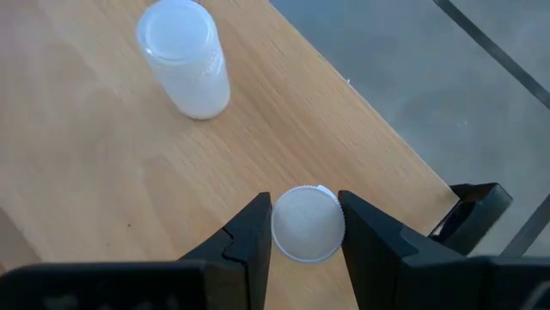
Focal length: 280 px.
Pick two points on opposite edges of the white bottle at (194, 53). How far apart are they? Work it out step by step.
Actual size ≈ 3.4 cm
Opposite edges: (154, 76), (219, 40)
Apparent size = √((219 − 154)² + (76 − 40)²) = 74 px
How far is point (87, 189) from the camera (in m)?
0.151
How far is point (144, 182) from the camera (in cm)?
15.4
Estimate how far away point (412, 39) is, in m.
1.369
